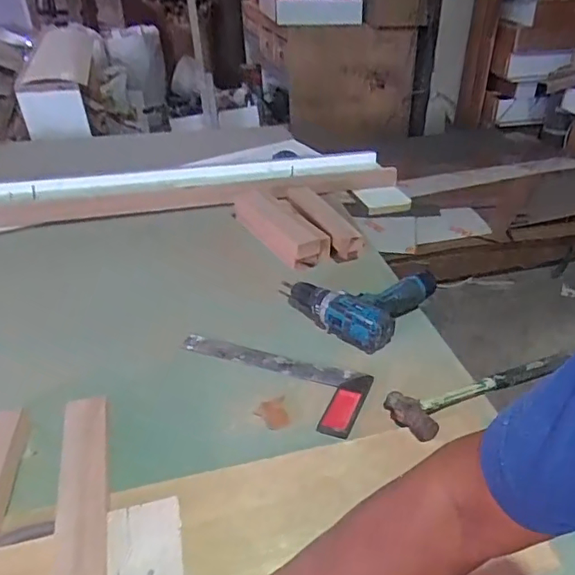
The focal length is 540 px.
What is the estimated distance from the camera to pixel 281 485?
0.61 metres

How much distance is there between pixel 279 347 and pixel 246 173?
0.59 m

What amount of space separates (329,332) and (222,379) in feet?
0.63

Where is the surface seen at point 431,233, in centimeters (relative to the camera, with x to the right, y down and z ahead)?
(68.5, -24.8, 255.0)

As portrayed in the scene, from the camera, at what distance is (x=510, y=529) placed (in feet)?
1.01

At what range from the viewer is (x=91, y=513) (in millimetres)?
575

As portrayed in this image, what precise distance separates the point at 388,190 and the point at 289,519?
972 mm

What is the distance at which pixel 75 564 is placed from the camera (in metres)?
0.53

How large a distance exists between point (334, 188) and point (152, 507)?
93.8 centimetres

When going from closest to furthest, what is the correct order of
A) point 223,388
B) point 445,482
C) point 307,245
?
1. point 445,482
2. point 223,388
3. point 307,245

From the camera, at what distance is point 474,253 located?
8.411ft

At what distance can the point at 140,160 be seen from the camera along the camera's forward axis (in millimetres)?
1925

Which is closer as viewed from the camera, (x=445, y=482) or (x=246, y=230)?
(x=445, y=482)

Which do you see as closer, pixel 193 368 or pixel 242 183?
pixel 193 368

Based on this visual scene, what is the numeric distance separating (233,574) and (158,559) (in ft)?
0.24

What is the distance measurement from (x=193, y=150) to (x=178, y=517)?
59.30 inches

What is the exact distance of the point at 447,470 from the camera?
341mm

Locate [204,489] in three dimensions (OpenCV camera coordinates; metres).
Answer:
(-0.094, 0.229, 0.600)

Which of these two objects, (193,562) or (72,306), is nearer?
(193,562)

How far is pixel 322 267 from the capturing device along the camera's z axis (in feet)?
3.49

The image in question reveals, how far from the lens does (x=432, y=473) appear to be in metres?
0.34

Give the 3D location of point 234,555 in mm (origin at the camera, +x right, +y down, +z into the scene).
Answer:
(-55, 273, 530)

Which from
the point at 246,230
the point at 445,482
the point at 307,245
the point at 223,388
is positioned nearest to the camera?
the point at 445,482
